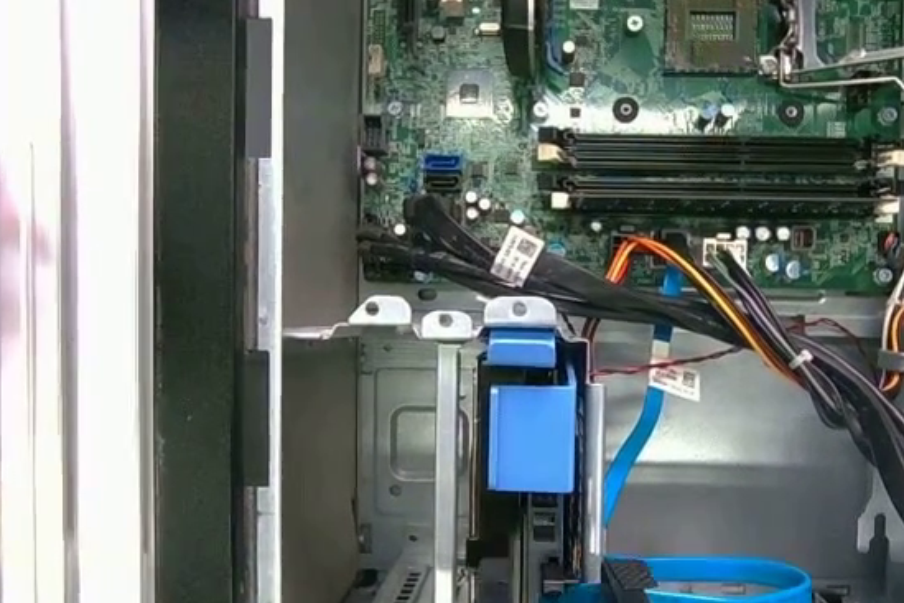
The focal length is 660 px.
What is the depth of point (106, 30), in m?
0.14
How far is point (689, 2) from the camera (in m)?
0.29
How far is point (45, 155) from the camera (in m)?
0.32
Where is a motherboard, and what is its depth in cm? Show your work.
Location: (572, 86)
Edges: (364, 113), (901, 113)
Size in the image = 901 - 364 = 537 px
Actual size ≈ 24.2 cm
Depth = focal length · actual size / size in the image = 660 · 24.2 / 537 = 29.7 cm
